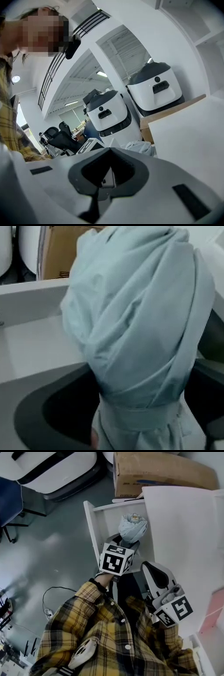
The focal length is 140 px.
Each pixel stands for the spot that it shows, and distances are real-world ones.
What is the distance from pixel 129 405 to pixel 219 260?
45.0 cm

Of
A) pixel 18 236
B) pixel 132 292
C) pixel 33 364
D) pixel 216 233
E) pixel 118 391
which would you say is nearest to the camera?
pixel 132 292

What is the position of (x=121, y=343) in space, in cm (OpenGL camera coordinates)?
(0.4, -0.3, -6.8)

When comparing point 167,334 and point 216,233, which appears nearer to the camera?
point 167,334

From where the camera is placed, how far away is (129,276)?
0.063 m

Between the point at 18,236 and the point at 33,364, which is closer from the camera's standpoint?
the point at 33,364

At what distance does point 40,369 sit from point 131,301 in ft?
0.648

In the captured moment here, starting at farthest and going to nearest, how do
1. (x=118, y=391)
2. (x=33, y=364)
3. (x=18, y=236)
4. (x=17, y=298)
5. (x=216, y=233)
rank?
(x=18, y=236), (x=216, y=233), (x=33, y=364), (x=17, y=298), (x=118, y=391)

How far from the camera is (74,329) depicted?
85mm

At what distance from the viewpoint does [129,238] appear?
2.33 inches

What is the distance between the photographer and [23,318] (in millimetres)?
213

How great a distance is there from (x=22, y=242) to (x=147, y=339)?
0.802 m

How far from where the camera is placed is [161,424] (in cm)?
9.2

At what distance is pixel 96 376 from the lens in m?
0.088

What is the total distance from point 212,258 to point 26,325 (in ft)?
1.591

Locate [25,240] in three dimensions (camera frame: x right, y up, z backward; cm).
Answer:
(-42.9, 41.1, -52.4)

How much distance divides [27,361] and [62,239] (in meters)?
0.234

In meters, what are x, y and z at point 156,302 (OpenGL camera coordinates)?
(0.020, 0.015, -0.061)

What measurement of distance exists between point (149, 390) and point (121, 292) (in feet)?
0.179

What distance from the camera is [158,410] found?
8.7 centimetres

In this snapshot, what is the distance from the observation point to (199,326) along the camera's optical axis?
0.068m

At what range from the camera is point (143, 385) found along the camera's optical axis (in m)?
0.076

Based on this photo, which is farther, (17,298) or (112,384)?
(17,298)
